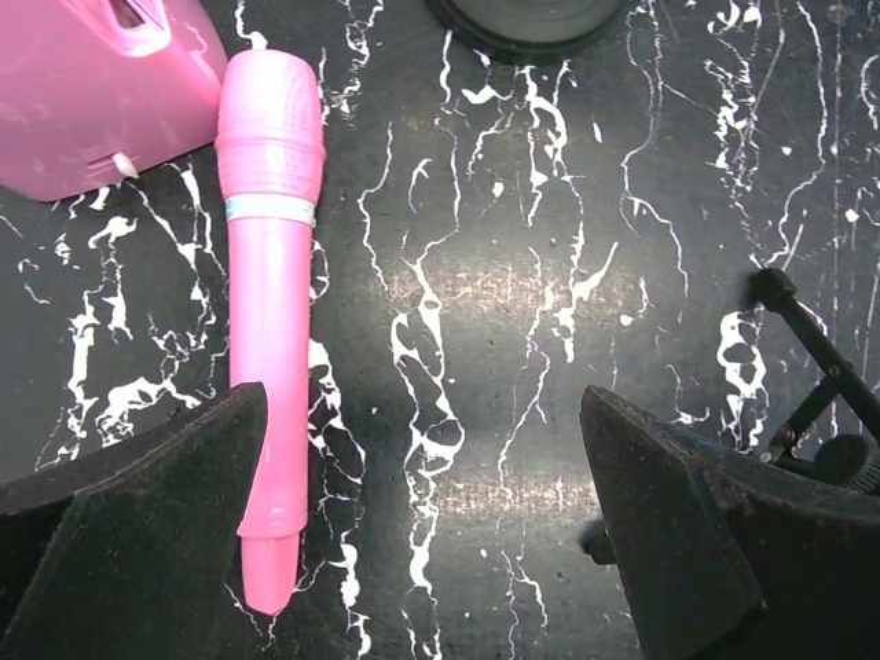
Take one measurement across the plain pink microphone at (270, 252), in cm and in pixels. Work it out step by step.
Physical size ≈ 23.4 cm
Edge pixels: (270, 50), (270, 613)
Size in pixels = 613 - 50 = 563 px
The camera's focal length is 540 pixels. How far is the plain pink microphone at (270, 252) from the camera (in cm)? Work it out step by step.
Depth = focal length * physical size / size in pixels = 540 * 23.4 / 563 = 22.4 cm
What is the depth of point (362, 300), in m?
0.26
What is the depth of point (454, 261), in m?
0.26
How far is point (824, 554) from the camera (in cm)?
6.1
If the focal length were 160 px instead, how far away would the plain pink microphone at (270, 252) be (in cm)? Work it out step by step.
Depth = focal length * physical size / size in pixels = 160 * 23.4 / 563 = 6.7 cm
